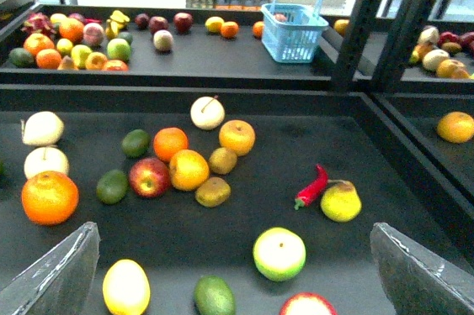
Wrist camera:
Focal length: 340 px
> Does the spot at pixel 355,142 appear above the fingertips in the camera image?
Yes
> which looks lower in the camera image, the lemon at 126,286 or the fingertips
The lemon at 126,286
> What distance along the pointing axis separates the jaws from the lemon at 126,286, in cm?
24.7 centimetres
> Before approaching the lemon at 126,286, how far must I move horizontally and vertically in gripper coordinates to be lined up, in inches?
Left: 4.7 inches / down: 12.9 inches
